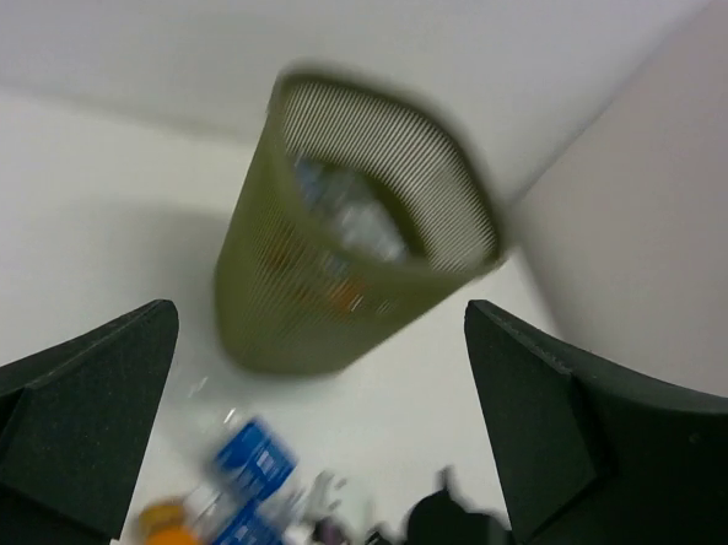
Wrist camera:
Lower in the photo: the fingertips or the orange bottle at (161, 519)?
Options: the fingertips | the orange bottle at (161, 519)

the orange bottle at (161, 519)

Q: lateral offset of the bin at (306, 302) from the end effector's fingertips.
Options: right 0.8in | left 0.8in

left 0.8in

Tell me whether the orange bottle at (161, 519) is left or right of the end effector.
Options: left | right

left

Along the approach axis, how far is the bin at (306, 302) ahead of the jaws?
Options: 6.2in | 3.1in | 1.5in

6.2in

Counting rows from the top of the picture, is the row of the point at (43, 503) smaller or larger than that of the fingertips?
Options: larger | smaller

larger

